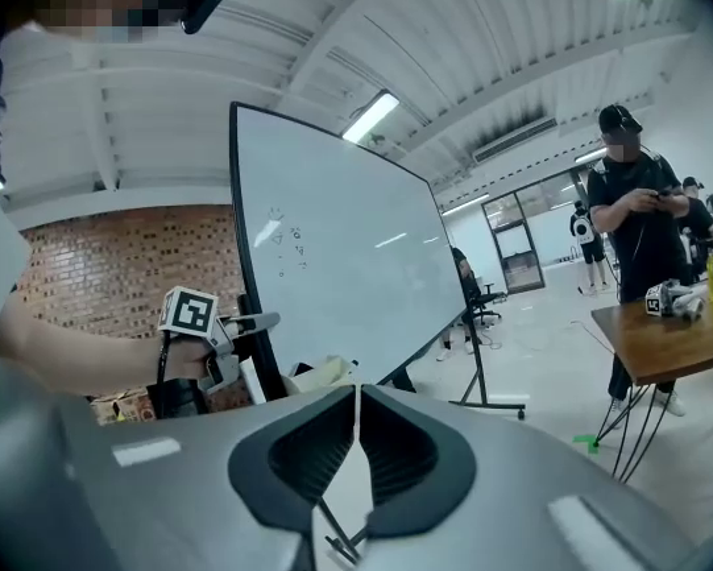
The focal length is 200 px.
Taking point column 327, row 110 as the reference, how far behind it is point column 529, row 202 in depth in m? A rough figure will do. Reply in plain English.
Looks like 1.7 m.
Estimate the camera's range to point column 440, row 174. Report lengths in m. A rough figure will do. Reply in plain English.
Around 2.8 m.
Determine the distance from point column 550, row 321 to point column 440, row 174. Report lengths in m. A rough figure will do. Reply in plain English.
Looks like 2.7 m.
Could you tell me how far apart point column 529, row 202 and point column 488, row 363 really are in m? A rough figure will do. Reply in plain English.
Best guess: 3.6 m.
